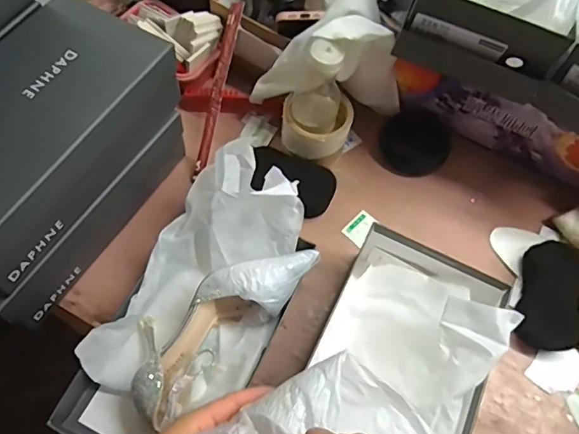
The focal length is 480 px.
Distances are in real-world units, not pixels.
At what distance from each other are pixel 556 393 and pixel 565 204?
0.243 meters

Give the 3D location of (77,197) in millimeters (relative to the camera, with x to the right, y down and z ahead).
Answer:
(-219, -20, 483)

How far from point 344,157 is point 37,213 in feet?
1.337

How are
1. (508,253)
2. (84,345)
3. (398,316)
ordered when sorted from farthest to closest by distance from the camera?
(508,253) → (398,316) → (84,345)

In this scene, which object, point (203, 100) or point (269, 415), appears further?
point (203, 100)

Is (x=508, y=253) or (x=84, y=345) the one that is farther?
(x=508, y=253)

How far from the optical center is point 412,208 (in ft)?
2.154

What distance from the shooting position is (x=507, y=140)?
2.173 feet

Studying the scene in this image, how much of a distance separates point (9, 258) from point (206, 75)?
0.387m

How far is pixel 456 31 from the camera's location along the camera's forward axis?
52.6 cm

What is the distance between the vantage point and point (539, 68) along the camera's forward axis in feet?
1.715

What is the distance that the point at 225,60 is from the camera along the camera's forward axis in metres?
0.639

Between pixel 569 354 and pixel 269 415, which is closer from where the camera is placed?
pixel 269 415

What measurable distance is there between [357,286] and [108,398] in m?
0.303

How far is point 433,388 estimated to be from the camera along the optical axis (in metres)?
0.470

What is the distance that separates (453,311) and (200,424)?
0.255 metres

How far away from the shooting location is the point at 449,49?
0.557 metres

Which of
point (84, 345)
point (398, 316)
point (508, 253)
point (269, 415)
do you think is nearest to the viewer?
point (269, 415)

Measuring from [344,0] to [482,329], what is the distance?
15.30 inches

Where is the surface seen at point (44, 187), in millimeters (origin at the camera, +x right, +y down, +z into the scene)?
(-226, -27, 429)

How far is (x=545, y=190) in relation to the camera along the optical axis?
66.9 centimetres

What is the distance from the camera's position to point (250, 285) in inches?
20.11

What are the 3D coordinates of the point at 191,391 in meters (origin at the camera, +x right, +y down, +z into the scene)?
(-0.105, 0.184, 0.510)
